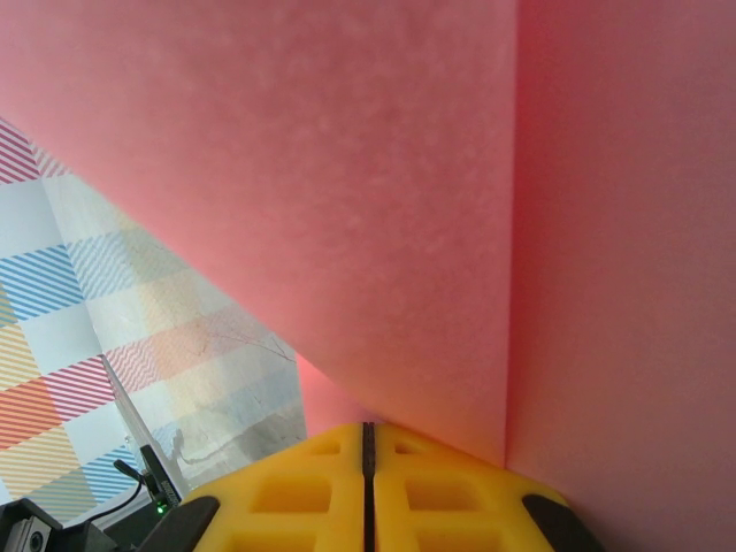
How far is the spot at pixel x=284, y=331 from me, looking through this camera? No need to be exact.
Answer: About 0.08 m
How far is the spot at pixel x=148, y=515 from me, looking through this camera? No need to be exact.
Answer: About 0.44 m
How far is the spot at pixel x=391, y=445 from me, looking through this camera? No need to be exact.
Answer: About 0.08 m
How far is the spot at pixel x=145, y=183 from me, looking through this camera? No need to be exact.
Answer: About 0.07 m
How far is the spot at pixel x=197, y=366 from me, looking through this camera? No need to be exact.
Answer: About 0.21 m
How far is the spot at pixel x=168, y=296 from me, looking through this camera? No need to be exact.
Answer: About 0.21 m
